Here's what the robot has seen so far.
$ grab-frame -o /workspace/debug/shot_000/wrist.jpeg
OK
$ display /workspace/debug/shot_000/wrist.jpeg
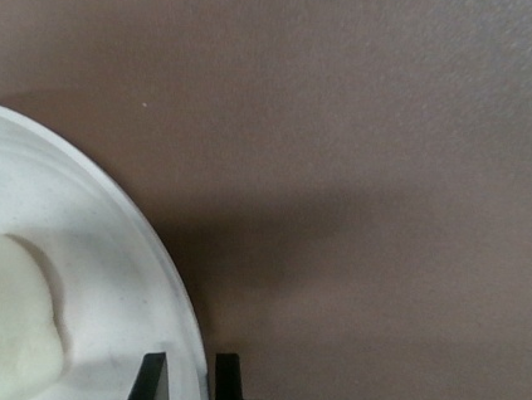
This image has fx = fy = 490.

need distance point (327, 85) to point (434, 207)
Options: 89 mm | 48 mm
48 mm

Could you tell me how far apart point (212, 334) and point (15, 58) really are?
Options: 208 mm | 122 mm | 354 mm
122 mm

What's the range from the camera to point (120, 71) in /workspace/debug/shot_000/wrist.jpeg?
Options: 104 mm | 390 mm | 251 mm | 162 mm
162 mm

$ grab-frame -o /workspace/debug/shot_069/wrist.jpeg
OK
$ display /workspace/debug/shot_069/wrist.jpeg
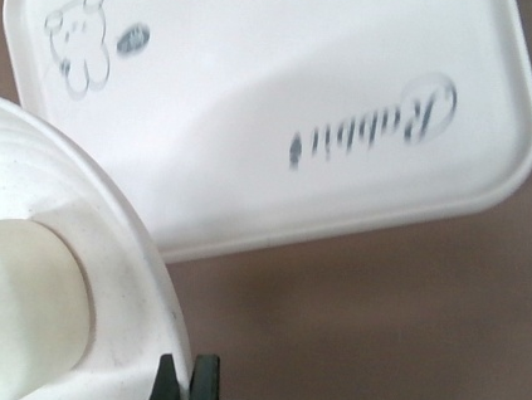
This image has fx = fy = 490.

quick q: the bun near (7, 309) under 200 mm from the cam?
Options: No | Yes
Yes

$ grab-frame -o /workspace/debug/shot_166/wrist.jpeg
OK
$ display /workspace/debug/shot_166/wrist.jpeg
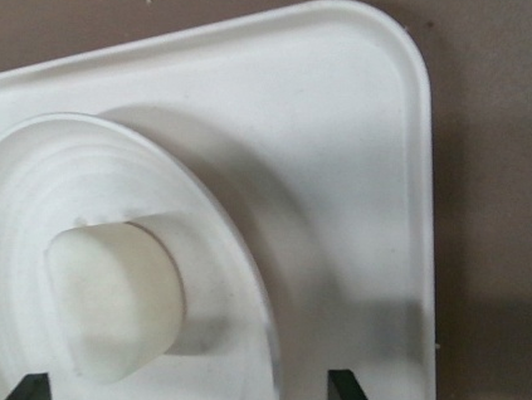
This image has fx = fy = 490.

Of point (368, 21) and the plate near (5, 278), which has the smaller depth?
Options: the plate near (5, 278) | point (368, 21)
point (368, 21)

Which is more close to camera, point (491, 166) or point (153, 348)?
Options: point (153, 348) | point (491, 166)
point (491, 166)

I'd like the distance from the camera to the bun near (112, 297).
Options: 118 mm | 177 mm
177 mm

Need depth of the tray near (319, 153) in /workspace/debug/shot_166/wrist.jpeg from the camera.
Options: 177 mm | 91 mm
177 mm

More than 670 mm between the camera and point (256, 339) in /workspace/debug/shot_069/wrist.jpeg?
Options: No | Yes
No

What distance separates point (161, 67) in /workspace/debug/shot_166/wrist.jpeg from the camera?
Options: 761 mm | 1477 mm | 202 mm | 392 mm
202 mm

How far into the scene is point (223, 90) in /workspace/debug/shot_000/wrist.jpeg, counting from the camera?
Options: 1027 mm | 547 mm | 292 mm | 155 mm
155 mm

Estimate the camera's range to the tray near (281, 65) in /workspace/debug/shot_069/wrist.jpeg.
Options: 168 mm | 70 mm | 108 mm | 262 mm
262 mm

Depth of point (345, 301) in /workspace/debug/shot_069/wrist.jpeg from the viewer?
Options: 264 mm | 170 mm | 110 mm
264 mm

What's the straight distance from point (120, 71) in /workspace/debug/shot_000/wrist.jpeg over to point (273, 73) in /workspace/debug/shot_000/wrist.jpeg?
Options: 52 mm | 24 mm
52 mm

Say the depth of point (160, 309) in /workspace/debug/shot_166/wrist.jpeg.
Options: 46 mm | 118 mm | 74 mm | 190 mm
190 mm

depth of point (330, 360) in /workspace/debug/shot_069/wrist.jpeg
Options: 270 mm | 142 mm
270 mm

